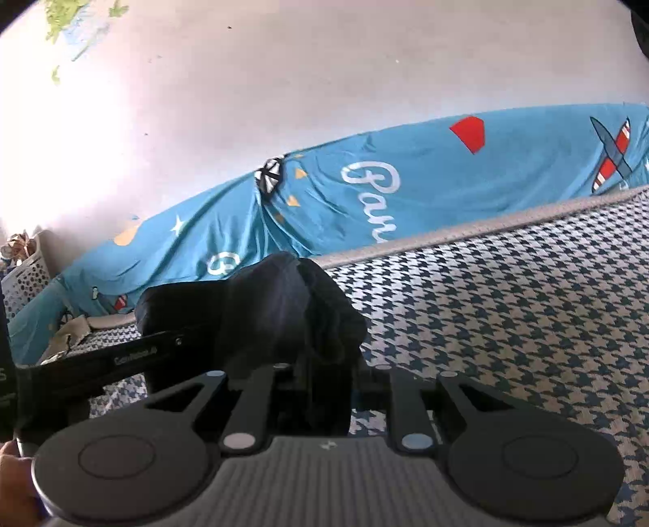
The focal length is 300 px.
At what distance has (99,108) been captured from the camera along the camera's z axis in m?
0.460

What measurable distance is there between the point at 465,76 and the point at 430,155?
198 millimetres

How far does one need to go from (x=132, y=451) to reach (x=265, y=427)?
3.1 centimetres

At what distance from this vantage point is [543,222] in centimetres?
36.5

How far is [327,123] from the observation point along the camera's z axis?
47.8cm

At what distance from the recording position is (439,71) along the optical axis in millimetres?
407

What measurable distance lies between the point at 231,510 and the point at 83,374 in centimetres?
11.7

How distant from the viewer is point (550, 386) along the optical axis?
0.614ft

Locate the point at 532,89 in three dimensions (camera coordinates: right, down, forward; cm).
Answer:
(38.4, -36.2, 38.4)

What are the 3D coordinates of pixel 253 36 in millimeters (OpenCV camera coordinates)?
(-134, -440, 397)

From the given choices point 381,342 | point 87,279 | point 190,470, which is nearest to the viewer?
point 190,470

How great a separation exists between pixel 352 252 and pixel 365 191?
0.094 metres

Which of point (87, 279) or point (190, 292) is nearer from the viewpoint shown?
point (190, 292)

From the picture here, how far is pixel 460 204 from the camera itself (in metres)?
0.412

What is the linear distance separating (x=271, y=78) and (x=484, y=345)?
1.712 ft

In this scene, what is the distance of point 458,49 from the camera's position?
379 millimetres

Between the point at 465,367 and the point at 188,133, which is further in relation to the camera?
the point at 188,133

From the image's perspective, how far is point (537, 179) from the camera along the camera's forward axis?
14.79 inches

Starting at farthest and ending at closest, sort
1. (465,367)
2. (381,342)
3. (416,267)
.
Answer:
1. (416,267)
2. (381,342)
3. (465,367)

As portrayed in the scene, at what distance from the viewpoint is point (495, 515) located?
3.2cm

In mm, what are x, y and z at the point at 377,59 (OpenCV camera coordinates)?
(84, -382, 411)

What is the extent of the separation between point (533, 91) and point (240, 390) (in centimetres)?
64.4

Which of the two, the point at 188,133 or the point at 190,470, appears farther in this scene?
the point at 188,133
